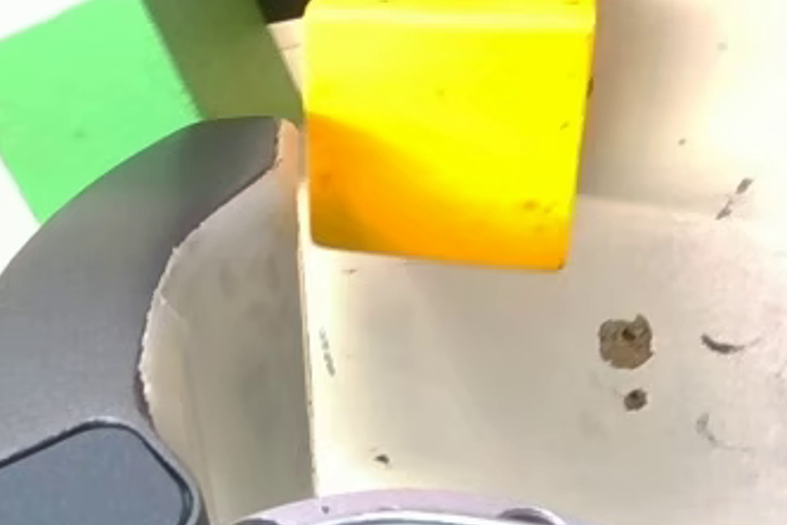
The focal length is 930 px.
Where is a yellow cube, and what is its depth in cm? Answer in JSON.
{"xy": [447, 57], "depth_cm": 12.8}
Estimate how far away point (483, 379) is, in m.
0.20
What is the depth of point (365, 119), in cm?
13.6
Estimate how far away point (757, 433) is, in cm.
18.8
